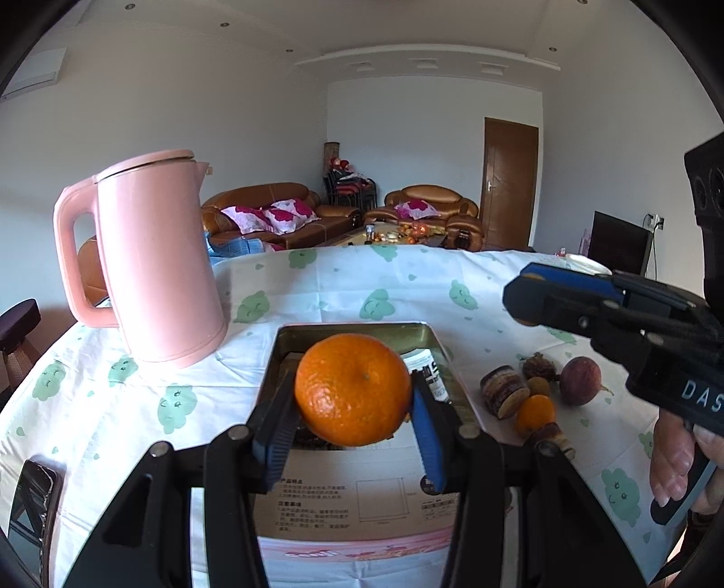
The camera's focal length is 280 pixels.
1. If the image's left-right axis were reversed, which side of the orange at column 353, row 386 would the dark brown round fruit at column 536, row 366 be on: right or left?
Left
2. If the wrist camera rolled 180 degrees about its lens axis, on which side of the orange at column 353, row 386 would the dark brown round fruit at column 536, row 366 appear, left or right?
Left
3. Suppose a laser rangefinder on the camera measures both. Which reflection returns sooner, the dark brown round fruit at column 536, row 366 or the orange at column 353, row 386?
The orange
